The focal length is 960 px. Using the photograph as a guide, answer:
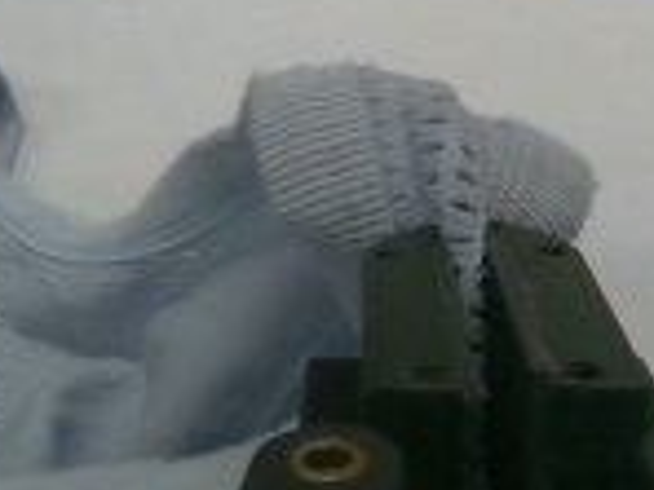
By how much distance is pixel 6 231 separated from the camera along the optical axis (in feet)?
0.740

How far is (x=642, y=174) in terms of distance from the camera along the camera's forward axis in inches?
9.31

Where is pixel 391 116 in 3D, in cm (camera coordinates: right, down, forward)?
(0.9, -1.7, 12.7)

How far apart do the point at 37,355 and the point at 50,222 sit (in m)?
0.031

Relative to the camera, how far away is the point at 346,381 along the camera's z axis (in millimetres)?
92

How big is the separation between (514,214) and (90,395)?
106mm

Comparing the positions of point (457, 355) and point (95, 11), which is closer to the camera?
point (457, 355)

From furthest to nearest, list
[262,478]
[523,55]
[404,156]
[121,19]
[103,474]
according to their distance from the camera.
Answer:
[121,19], [523,55], [103,474], [404,156], [262,478]

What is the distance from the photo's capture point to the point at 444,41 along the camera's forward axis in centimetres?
28.0

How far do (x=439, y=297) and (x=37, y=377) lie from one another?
13.7 cm

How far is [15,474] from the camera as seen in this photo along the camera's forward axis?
0.185 meters

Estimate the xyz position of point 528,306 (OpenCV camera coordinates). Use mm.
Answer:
(19, 6, 90)

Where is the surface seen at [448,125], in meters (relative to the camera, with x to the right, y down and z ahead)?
(0.016, -0.016, 0.126)

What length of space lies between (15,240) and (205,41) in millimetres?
100

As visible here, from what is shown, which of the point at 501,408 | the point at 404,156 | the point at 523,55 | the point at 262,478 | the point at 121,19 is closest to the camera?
the point at 262,478

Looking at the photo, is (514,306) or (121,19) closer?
(514,306)

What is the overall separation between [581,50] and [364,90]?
6.27 inches

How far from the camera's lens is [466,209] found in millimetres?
125

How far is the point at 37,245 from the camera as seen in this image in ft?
0.718

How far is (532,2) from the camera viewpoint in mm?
286

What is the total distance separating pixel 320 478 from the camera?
69mm

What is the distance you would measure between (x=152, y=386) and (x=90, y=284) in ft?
0.097

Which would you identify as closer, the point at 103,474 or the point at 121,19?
the point at 103,474
